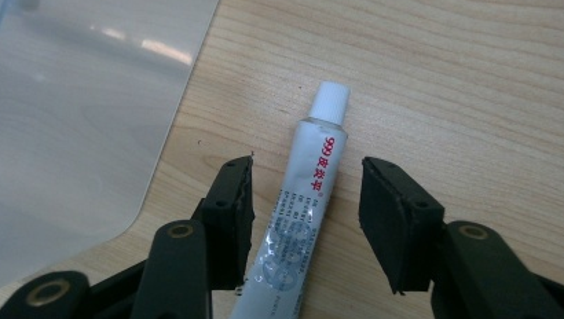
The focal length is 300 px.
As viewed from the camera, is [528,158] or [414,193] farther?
[528,158]

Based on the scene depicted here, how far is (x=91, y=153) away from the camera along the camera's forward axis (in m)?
0.150

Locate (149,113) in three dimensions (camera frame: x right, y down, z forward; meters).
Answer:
(-0.066, -0.023, 0.148)

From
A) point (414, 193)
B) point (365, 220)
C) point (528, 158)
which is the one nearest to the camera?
point (414, 193)

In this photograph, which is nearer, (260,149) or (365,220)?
(365,220)

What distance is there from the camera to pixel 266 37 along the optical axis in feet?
0.468

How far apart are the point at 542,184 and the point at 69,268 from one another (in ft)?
0.748

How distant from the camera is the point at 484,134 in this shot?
0.134 meters

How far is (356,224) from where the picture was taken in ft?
0.452

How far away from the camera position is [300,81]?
14.1 cm

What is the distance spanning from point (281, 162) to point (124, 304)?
91 mm

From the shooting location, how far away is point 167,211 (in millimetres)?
146

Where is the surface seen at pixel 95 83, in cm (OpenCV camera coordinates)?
(-9.4, -3.9, 15.0)

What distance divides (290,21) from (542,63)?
114 mm

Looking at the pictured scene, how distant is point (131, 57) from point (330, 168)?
0.371ft

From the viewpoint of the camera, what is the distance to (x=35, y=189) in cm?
15.2

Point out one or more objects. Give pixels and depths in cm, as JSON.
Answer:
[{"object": "white ointment tube", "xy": [300, 202], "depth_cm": 12.2}]

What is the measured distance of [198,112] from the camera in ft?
0.477
